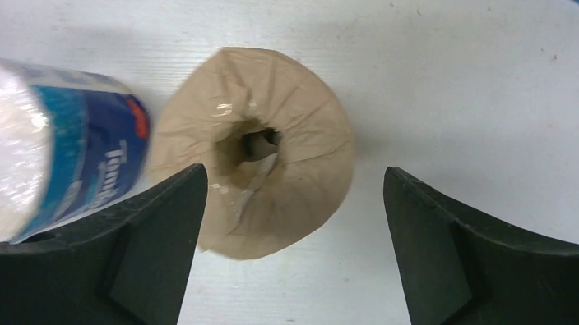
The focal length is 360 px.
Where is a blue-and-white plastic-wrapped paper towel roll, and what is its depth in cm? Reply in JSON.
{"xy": [53, 123], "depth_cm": 18.5}
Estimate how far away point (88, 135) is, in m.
0.211
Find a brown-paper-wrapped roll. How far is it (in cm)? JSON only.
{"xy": [253, 121], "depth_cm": 18.1}
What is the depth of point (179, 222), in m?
0.116
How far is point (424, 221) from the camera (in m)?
0.101
